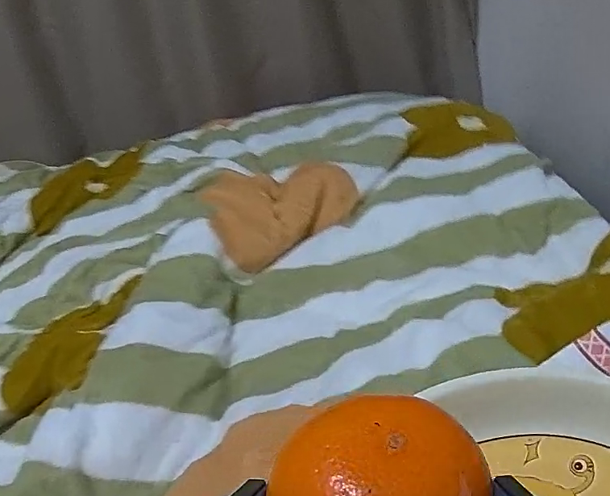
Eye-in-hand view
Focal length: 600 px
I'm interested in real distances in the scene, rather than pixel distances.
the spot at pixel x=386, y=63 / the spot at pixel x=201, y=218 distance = 777 mm
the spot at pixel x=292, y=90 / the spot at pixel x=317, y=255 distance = 694 mm
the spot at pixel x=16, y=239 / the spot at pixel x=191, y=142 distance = 368 mm
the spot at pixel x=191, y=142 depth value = 1117 mm
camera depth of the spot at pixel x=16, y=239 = 934 mm
